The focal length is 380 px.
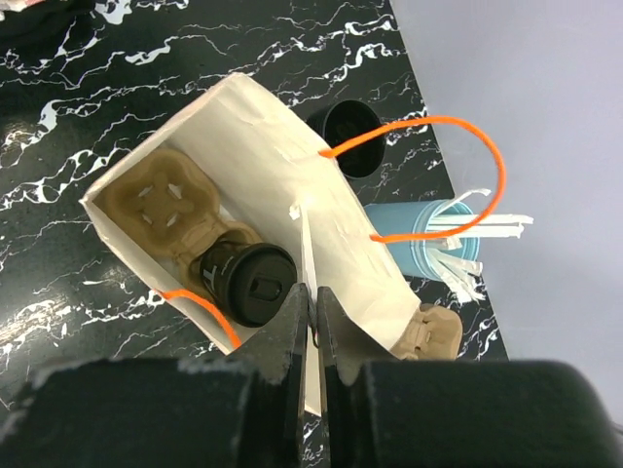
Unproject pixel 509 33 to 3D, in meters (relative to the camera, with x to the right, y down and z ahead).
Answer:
(0.259, -0.272, 0.503)

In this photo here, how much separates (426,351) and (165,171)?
19.70 inches

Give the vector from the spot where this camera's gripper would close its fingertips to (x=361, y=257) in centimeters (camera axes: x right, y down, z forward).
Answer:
(3.8, -0.4, 15.3)

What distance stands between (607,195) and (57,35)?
0.690 meters

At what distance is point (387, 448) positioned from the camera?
29 mm

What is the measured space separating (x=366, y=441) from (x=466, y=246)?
53.1 centimetres

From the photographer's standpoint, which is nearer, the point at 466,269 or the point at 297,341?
the point at 297,341

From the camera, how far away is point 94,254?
41.6 cm

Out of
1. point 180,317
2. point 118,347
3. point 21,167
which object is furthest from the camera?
point 180,317

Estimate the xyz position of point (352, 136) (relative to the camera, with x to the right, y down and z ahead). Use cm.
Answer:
(4.7, -12.7, 47.5)

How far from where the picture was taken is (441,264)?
0.461 m

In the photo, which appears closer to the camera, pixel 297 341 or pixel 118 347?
pixel 297 341

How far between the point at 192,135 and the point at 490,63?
443mm

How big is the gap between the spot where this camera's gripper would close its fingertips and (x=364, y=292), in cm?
17.9

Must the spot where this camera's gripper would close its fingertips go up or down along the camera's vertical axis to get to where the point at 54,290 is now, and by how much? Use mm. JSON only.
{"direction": "down", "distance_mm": 35}

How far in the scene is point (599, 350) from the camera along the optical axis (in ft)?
2.101

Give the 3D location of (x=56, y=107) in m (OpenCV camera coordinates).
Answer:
(-0.269, -0.136, 0.392)

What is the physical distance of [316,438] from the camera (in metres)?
0.061

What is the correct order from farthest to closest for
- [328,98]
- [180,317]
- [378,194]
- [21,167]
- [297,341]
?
[378,194] → [328,98] → [180,317] → [21,167] → [297,341]

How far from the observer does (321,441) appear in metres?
0.063

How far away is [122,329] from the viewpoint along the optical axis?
17.04 inches

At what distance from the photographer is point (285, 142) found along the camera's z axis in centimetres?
24.6

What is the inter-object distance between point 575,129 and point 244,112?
473mm

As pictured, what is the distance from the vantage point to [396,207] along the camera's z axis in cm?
54.0

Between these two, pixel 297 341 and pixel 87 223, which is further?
pixel 87 223

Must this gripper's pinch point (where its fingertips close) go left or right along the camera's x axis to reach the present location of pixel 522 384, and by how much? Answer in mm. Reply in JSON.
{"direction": "right", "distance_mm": 19}

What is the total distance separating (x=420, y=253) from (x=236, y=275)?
22.8cm
